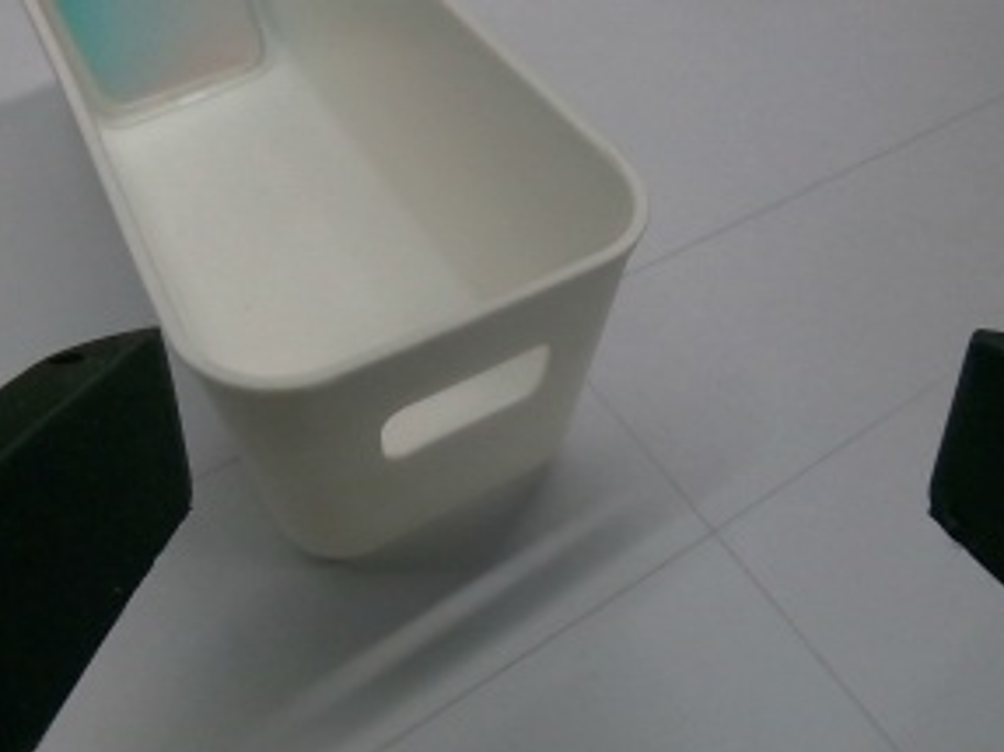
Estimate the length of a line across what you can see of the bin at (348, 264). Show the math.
Real size ≈ 9.7 cm
Opposite edges: (150, 300), (575, 120)
Apparent size = √((575 − 150)² + (300 − 120)²) = 462 px
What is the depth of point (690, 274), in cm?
27.5
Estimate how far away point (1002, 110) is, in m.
0.34
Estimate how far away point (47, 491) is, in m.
0.07
